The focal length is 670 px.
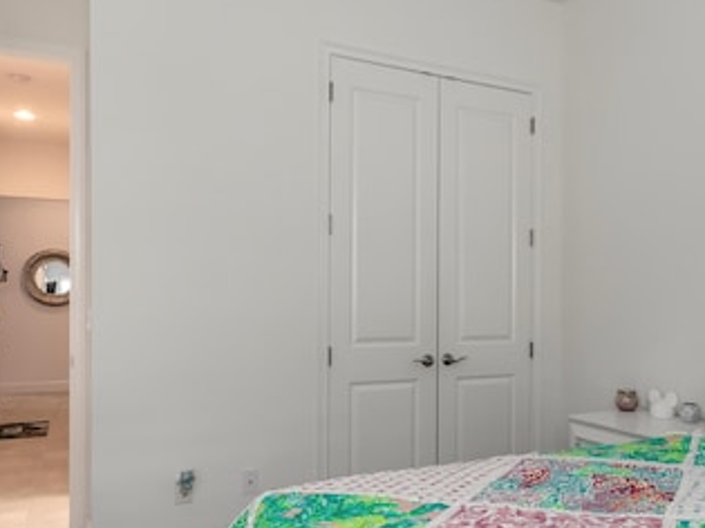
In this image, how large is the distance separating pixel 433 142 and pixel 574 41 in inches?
41.4

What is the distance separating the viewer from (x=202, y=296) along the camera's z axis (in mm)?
3042

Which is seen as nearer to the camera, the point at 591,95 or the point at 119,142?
the point at 119,142

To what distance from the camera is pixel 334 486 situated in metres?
1.69

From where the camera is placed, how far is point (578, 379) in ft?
11.6

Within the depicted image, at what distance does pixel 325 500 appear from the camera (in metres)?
1.56

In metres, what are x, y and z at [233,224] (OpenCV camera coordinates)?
(-0.51, -0.17, 3.11)

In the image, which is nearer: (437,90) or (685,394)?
(685,394)

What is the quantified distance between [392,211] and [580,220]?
1060mm

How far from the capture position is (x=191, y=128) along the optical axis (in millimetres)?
3062

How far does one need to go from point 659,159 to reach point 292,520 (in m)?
2.47

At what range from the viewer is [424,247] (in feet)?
11.3

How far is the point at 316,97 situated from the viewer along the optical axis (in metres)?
3.29

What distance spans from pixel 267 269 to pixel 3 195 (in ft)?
20.6

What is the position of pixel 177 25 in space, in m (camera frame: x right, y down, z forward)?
(-0.73, -1.02, 3.07)

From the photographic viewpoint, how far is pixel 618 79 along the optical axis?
3326 millimetres

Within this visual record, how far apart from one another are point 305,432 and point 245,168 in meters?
1.25

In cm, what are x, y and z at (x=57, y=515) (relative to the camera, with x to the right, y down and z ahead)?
(-163, 142, 392)

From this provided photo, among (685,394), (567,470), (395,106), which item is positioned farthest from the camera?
(395,106)

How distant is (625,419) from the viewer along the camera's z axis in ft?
9.15

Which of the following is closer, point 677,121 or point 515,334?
point 677,121

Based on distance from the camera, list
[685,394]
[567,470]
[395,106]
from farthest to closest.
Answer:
[395,106]
[685,394]
[567,470]

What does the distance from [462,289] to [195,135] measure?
1.51m
